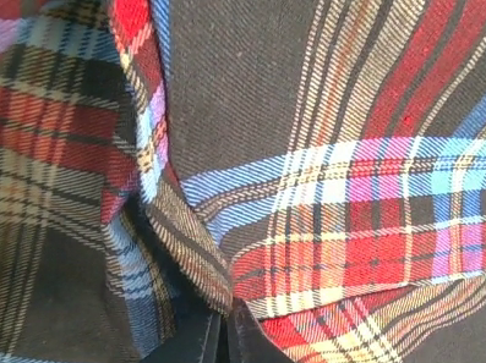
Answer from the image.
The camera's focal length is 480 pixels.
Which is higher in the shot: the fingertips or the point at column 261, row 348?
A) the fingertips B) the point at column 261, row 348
A) the fingertips
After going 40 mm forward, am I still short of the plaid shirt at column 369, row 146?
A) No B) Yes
A) No
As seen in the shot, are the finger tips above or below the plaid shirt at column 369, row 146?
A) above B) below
B) below
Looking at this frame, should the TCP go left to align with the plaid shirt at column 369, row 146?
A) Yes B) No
B) No
